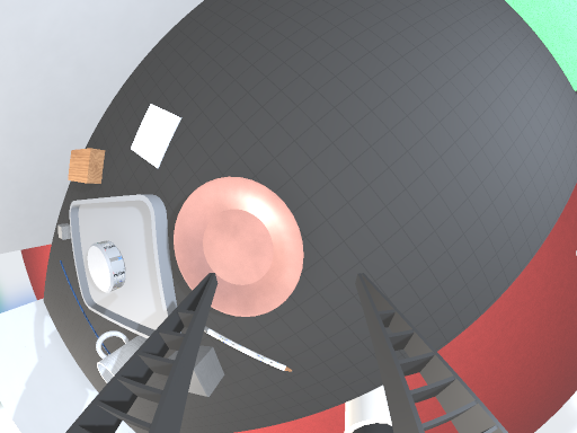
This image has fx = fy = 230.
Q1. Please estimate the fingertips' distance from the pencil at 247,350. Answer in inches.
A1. The gap is 8.8 inches.

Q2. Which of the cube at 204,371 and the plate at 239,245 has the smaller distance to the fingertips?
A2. I'd say the plate.

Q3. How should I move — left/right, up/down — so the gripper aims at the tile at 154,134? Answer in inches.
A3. Shift 7.3 inches to the left and 2.3 inches up.

